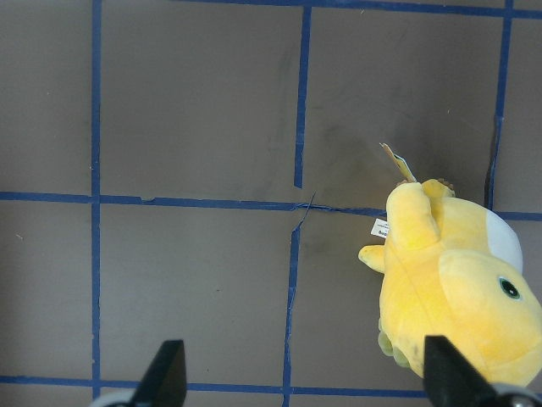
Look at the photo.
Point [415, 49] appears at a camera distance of 0.460 m.
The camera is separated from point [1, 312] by 0.486 m.
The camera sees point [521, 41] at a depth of 0.460 m.
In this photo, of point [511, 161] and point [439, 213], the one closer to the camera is point [439, 213].
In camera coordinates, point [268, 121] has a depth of 0.467 m.
